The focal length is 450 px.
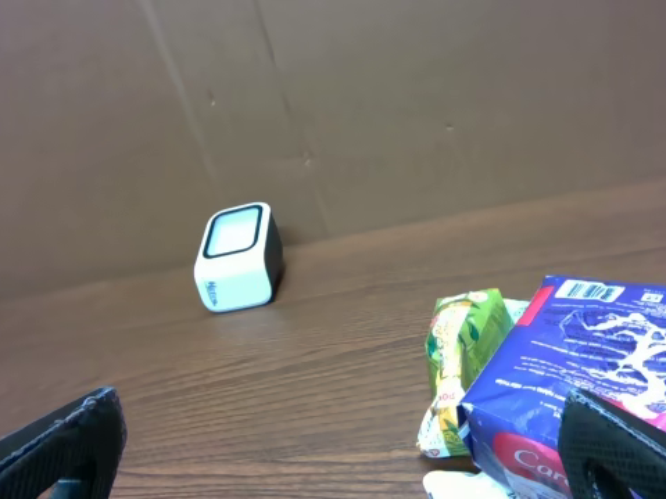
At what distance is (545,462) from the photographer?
19.6cm

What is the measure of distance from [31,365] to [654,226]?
29.09 inches

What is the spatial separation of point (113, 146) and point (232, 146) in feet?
0.610

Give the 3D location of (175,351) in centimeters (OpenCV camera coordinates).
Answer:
(-17.4, 11.3, 50.1)

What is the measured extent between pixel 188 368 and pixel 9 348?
342 millimetres

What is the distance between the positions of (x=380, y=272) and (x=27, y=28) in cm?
57.5

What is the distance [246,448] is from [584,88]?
1.753 feet

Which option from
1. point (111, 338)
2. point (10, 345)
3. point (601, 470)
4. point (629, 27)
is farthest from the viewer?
point (10, 345)

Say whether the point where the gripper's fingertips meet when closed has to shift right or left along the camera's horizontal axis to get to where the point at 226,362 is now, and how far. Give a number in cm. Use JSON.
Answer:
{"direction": "left", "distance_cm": 10.7}

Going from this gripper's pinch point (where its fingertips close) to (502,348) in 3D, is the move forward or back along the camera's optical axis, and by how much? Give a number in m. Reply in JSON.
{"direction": "forward", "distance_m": 0.150}

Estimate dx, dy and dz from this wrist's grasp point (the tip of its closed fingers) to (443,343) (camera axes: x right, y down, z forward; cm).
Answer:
(7.3, 2.8, 20.4)

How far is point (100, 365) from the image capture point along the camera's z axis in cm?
51.8

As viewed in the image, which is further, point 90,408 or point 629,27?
point 629,27

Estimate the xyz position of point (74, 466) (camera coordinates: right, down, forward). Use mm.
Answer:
(-46, 38, 80)

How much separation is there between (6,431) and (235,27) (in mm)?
517

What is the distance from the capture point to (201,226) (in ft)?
2.307

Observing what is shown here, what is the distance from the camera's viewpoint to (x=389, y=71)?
1.825 ft

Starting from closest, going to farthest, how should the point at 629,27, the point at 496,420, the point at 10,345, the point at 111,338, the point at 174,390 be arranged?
the point at 496,420
the point at 174,390
the point at 629,27
the point at 111,338
the point at 10,345

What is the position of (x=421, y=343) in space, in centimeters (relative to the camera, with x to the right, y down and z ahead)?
(7.8, 8.3, 39.8)

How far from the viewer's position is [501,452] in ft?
0.715

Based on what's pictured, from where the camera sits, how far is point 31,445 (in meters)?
0.069

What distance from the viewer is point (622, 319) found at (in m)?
0.222

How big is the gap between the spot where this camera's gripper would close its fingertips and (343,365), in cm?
31.4

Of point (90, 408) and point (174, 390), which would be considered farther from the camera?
point (174, 390)

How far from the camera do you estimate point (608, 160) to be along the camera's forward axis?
560 mm

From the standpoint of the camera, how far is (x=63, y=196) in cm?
72.0

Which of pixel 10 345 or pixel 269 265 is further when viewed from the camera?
pixel 10 345
